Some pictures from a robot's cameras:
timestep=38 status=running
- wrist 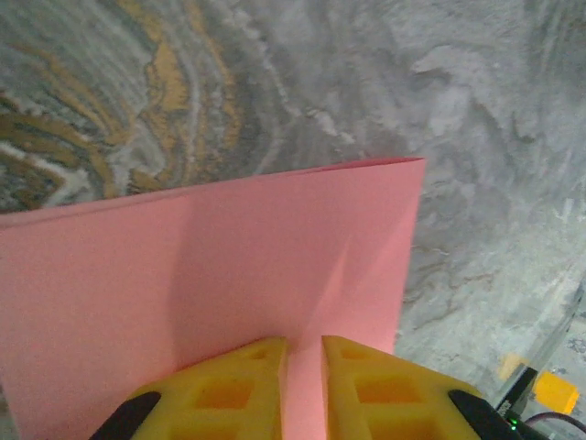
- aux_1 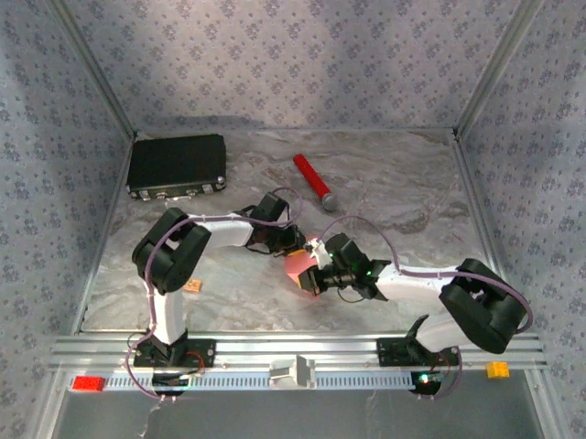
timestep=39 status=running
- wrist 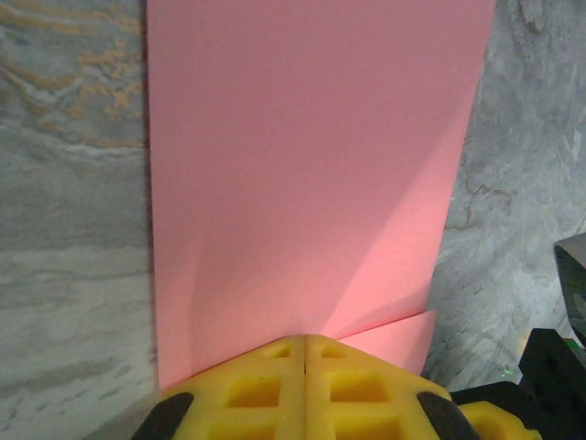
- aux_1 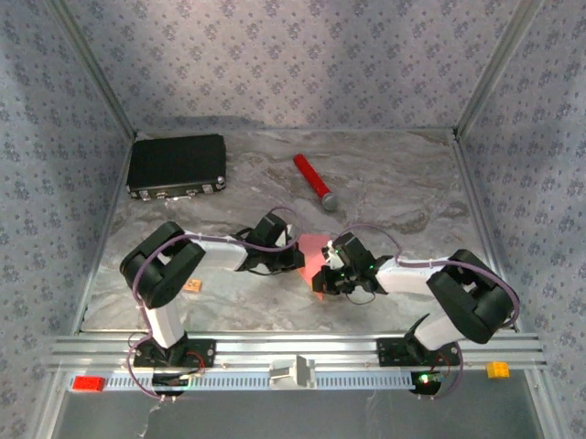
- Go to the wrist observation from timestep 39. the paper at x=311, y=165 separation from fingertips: 4.9 cm
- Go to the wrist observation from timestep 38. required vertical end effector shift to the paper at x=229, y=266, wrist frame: up 3.1 cm
